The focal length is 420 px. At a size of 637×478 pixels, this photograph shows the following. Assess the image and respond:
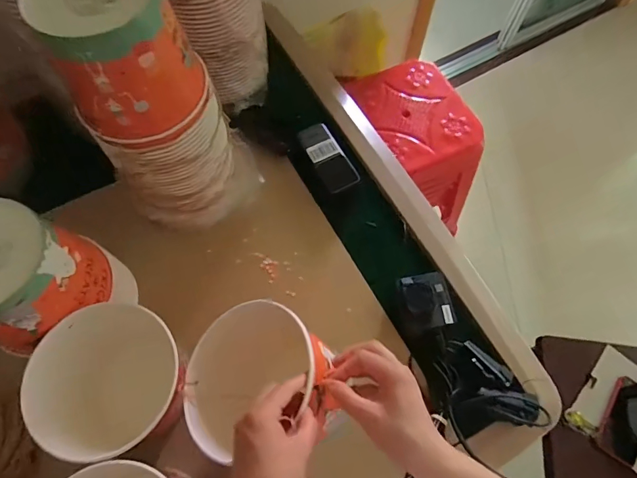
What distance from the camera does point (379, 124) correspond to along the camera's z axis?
96.6cm

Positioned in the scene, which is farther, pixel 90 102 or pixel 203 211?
pixel 203 211

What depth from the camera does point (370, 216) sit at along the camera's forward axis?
2.151 feet

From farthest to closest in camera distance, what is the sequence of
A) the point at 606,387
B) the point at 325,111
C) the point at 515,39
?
1. the point at 515,39
2. the point at 606,387
3. the point at 325,111

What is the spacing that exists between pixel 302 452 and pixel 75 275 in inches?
12.37

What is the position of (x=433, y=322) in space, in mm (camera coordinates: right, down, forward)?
(158, 114, 581)

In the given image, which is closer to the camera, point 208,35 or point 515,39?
point 208,35

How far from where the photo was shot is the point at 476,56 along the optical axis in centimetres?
194.6

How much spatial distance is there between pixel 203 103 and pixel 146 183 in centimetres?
12.5

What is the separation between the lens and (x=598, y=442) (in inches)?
33.15

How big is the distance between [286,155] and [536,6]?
5.524 feet

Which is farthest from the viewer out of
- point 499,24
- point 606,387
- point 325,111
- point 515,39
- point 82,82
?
point 499,24

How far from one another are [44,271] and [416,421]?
1.281 ft

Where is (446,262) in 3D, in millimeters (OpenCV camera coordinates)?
(194, 36, 641)

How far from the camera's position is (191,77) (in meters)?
0.489

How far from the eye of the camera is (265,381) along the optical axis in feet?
1.529

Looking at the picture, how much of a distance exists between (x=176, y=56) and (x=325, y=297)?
0.369 metres

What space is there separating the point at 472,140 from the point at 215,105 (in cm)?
61.0

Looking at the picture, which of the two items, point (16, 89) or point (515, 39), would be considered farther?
point (515, 39)

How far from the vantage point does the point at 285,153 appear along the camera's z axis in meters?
0.726

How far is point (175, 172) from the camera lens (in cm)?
55.4

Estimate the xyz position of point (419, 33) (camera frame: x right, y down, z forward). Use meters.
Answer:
(0.304, -0.619, 1.273)

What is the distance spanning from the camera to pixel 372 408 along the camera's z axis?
0.368 metres
